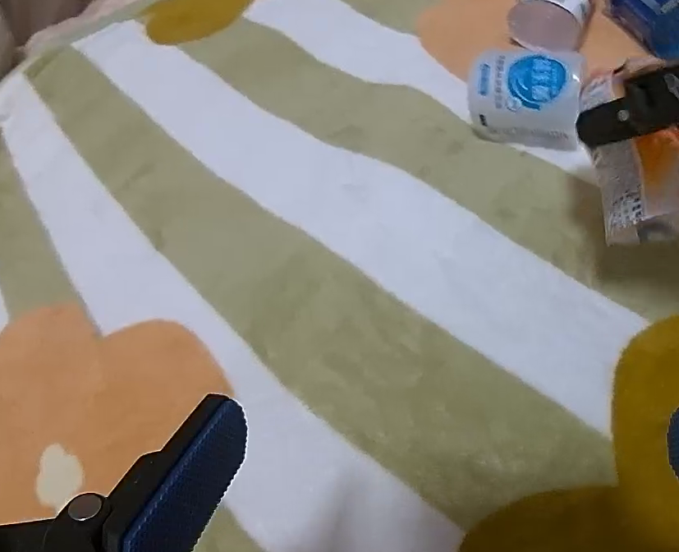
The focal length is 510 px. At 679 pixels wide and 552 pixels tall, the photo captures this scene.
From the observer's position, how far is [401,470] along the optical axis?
214mm

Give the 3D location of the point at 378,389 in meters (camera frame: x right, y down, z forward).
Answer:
(0.018, 0.055, 0.240)

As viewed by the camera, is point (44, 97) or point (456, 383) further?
point (44, 97)

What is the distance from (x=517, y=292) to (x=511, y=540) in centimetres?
12.7

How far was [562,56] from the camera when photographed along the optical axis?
0.279 m

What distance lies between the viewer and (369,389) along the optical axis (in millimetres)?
241

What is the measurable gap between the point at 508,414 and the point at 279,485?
0.113 m

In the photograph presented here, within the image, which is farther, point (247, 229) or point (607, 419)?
point (247, 229)

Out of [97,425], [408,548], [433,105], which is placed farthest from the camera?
[433,105]

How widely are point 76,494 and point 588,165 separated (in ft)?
1.262

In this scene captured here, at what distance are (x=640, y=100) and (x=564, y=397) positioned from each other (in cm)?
13.7

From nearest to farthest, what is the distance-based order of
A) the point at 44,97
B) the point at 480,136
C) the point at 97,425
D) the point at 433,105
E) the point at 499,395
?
the point at 499,395 → the point at 97,425 → the point at 480,136 → the point at 433,105 → the point at 44,97

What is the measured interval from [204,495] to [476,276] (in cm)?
20.3

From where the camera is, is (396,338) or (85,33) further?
(85,33)

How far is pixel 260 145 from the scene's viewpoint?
380 mm

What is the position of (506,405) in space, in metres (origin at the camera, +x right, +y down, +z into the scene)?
(0.075, 0.060, 0.219)

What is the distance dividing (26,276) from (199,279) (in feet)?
0.625

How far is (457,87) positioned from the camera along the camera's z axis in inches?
14.42

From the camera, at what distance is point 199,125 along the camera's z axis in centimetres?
41.1

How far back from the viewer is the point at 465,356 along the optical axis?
0.239 m

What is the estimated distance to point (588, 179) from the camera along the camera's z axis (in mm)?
289

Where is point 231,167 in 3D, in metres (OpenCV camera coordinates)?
(-0.084, -0.081, 0.373)

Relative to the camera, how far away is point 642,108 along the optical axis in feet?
0.503
